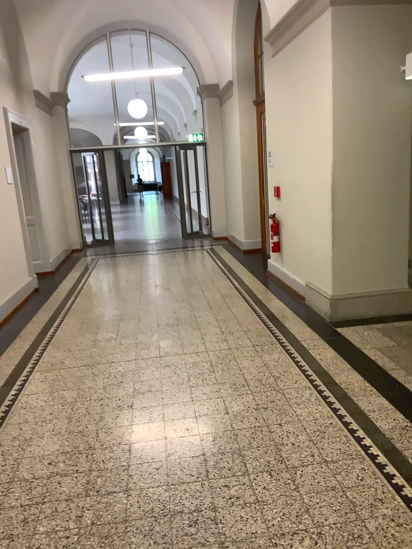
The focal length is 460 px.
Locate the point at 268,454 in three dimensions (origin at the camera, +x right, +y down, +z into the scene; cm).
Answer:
(32, 96, 241)

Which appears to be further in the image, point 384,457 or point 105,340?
point 105,340

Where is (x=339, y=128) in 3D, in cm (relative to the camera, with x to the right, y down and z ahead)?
(118, -129, 407)

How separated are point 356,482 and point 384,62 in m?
3.50

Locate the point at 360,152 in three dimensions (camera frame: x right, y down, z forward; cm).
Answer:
(140, -110, 415)

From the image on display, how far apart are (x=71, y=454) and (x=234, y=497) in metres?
0.97

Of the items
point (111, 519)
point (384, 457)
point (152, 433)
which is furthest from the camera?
point (152, 433)

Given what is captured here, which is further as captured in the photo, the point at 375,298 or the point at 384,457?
the point at 375,298

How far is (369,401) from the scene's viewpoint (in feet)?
9.44

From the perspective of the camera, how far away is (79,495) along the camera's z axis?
221 centimetres

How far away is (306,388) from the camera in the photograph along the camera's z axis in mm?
3100

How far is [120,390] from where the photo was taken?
3.26 metres

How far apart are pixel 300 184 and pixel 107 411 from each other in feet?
10.4

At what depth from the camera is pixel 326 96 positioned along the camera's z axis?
4.14 m

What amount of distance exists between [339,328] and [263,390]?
1.42m

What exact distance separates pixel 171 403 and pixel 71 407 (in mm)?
677

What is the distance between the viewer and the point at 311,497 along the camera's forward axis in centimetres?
209

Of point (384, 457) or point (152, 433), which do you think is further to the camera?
point (152, 433)

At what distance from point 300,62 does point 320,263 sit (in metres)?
2.01

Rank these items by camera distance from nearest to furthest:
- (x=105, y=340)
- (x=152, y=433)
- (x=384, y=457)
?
(x=384, y=457) → (x=152, y=433) → (x=105, y=340)

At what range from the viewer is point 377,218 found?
4.31m

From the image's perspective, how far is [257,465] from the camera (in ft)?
7.66

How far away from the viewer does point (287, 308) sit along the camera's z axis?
482cm
